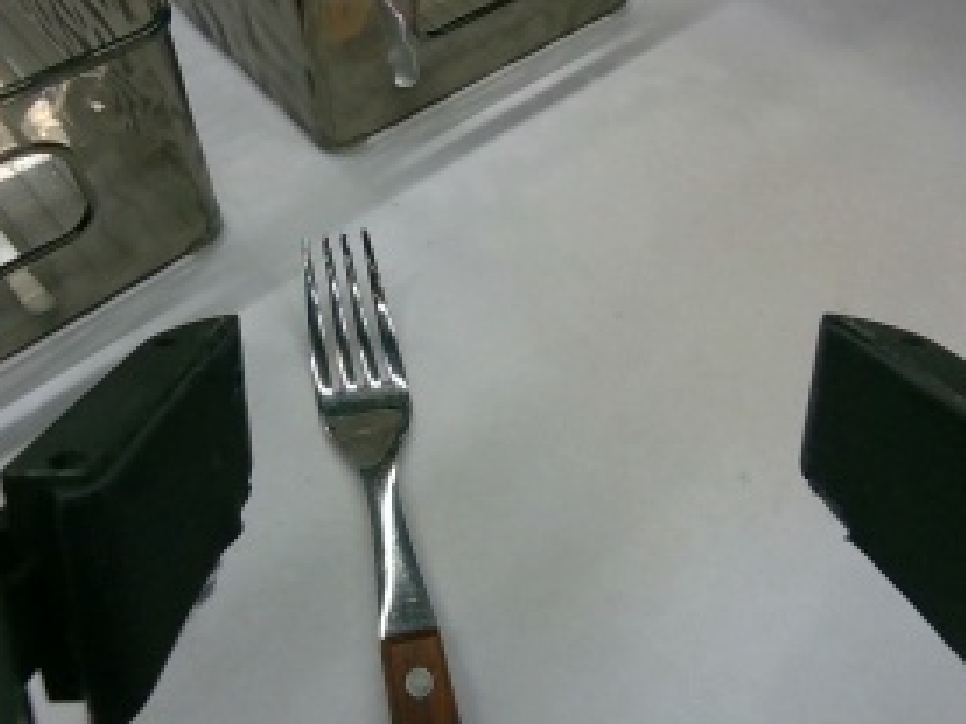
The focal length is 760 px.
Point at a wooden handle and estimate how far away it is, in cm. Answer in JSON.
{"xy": [414, 662], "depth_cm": 16.0}
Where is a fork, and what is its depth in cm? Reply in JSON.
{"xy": [362, 396], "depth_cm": 20.0}
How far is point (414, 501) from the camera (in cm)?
18.8
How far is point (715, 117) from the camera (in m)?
0.275
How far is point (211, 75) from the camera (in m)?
0.273
